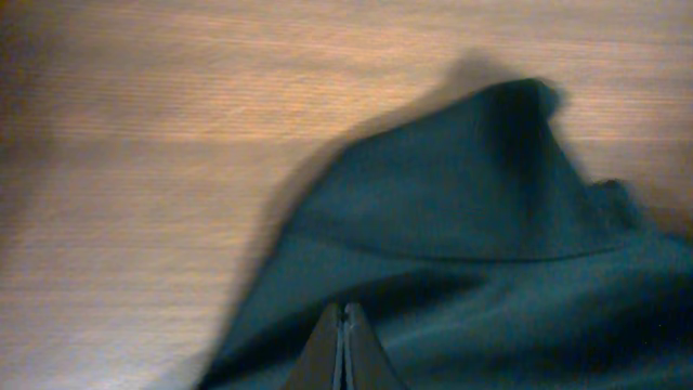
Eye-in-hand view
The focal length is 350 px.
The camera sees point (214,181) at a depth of 0.183 meters.
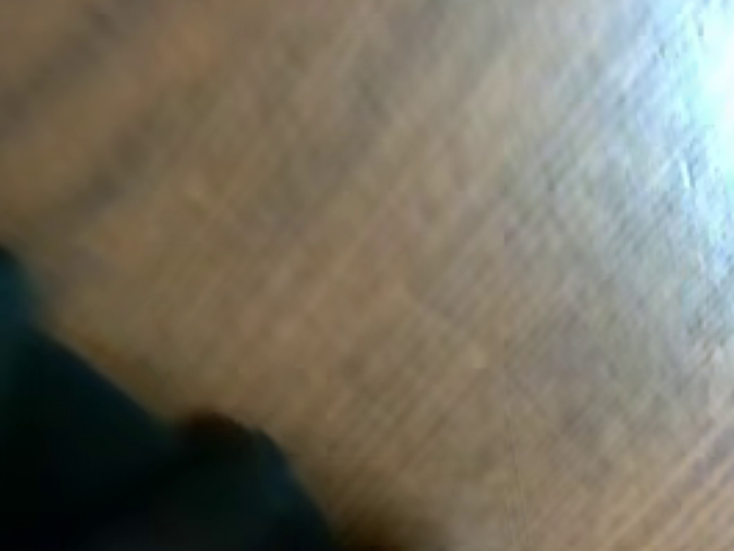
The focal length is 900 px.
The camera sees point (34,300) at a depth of 0.090 meters.
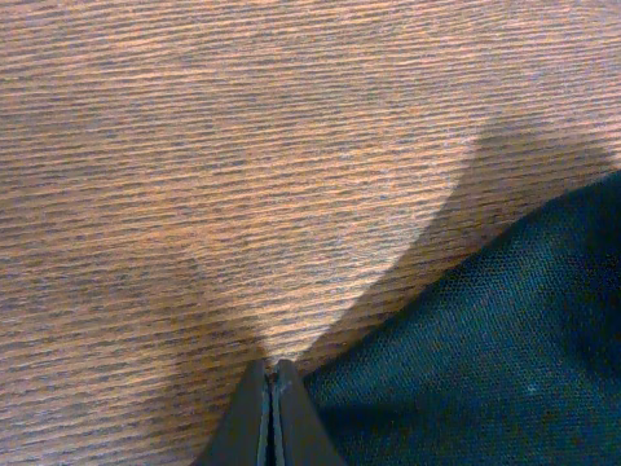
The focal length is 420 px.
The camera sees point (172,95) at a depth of 0.096 meters.
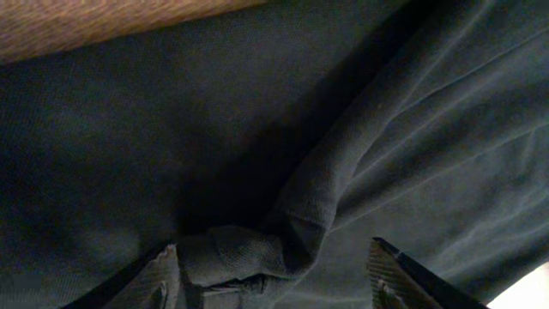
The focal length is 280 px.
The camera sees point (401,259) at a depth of 0.075 meters.
